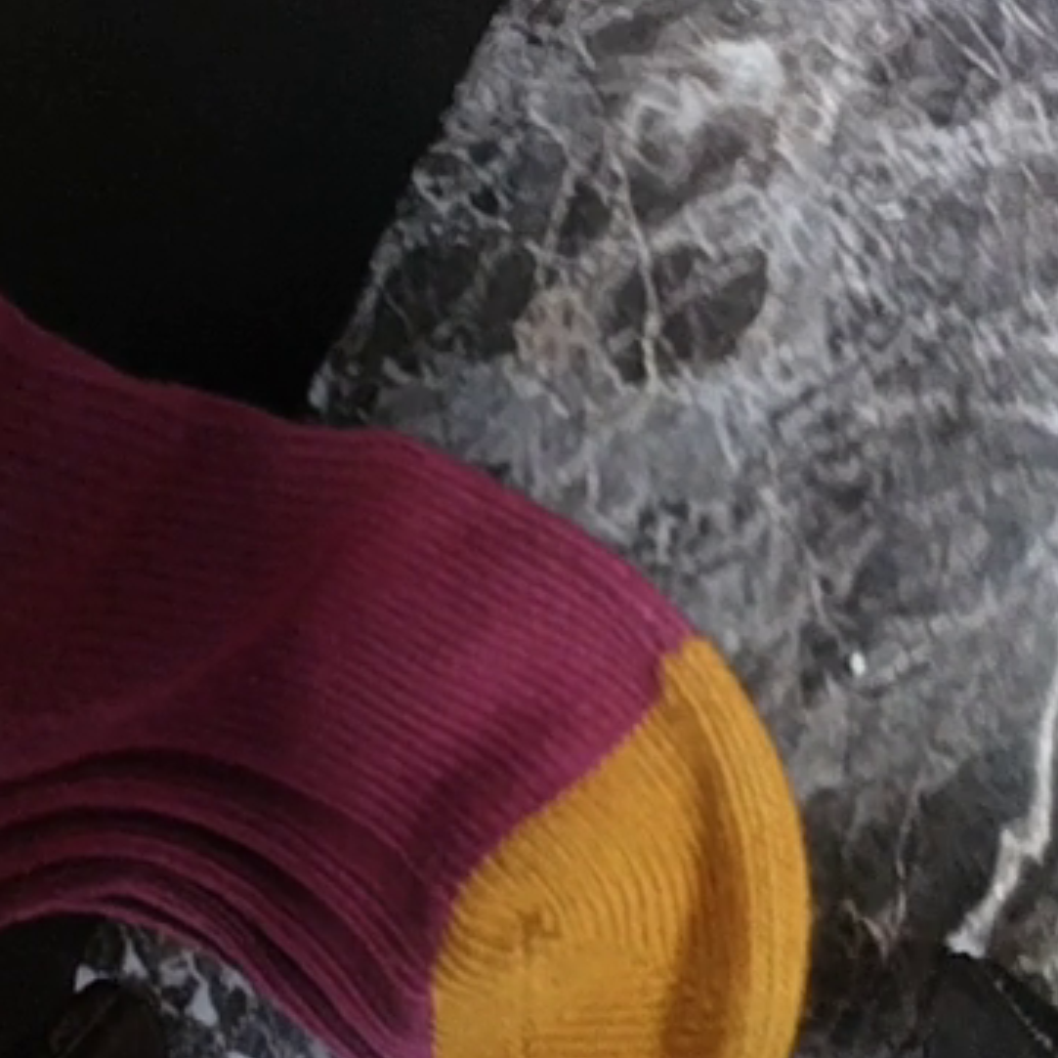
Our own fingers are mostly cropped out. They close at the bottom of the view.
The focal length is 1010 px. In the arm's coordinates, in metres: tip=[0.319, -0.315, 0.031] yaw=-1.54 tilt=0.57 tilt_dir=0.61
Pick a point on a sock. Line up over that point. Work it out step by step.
Sock: pixel (4, 631)
Going straight down, the gripper lands at: (566, 1013)
Gap right in the image ≈ -0.040 m
Gap up in the image ≈ 0.043 m
Image right, in the arm's axes = (cos(yaw), sin(yaw)) = (cos(-1.54), sin(-1.54)) = (0.031, -1.000)
Image up, in the arm's axes = (-sin(yaw), cos(yaw)) = (1.000, 0.031)
Move = gap right · image right + gap up · image up = -0.040 · (0.031, -1.000) + 0.043 · (1.000, 0.031) = (0.042, 0.041) m
New position = tip + move = (0.319, -0.315) + (0.042, 0.041) = (0.361, -0.274) m
Length of the move = √(0.042² + 0.041²) = 0.059 m
Lined up to begin with (within 0.02 m)? 0.059 ≥ 0.02, so no
